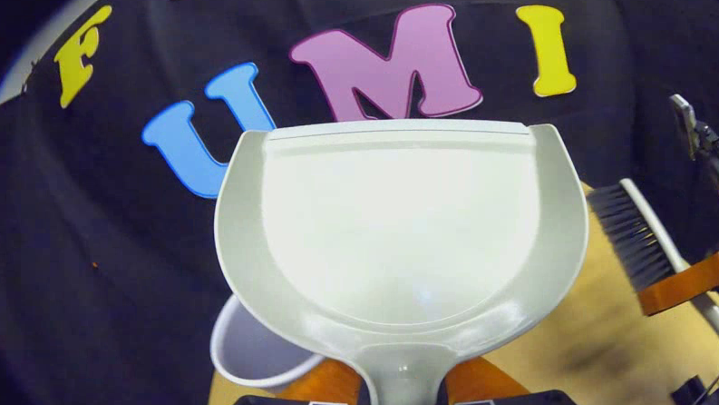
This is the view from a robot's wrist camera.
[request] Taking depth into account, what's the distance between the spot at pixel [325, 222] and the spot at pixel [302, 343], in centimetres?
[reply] My estimate is 6.9 centimetres.
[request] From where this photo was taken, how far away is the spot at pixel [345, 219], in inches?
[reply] Close to 5.8 inches.
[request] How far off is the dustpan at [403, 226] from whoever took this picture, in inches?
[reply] Roughly 5.6 inches from the viewpoint.
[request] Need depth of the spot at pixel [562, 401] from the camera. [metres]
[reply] Maybe 0.049 metres.
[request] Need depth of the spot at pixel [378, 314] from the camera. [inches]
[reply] Roughly 5.0 inches.
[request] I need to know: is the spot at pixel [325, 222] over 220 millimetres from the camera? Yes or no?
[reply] no
